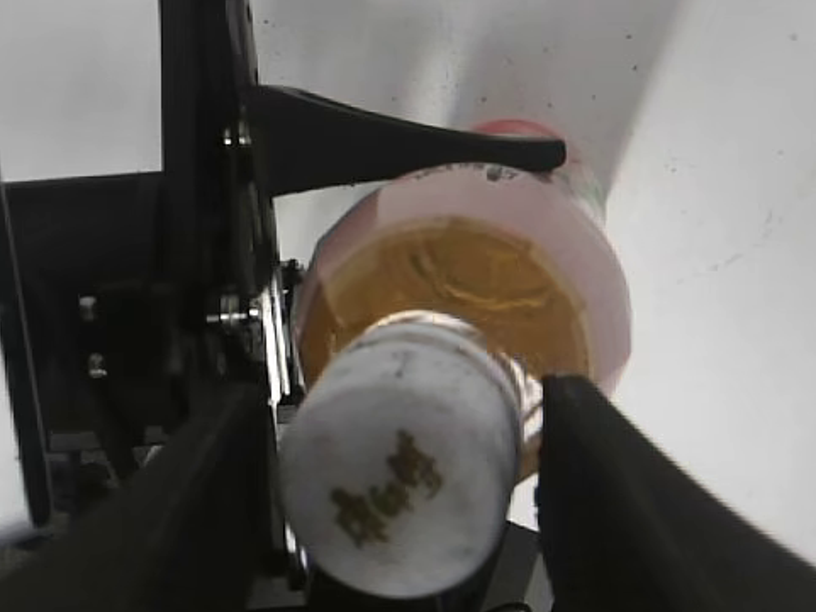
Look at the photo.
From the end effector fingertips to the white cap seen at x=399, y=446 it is 0.03 m.
